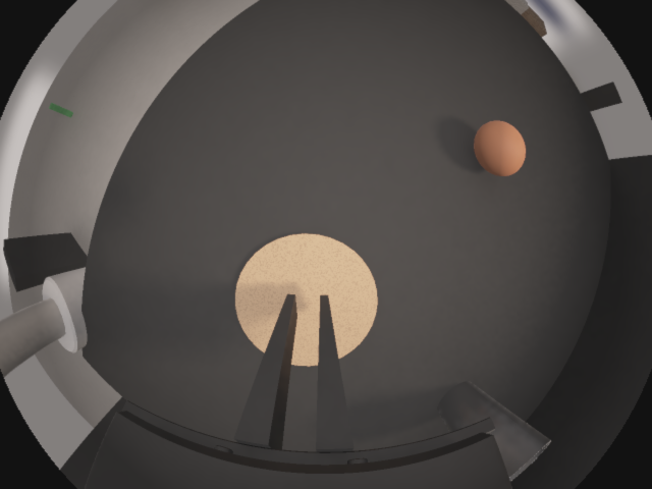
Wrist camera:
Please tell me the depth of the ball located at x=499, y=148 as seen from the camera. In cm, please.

Roughly 10.1 centimetres

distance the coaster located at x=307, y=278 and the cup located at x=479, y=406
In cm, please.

Roughly 18.7 centimetres

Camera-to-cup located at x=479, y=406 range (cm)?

Roughly 11.6 centimetres

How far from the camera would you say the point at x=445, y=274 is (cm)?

Roughly 14.1 centimetres

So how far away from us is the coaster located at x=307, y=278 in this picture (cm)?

Roughly 12.7 centimetres

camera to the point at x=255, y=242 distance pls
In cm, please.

Roughly 12.6 centimetres

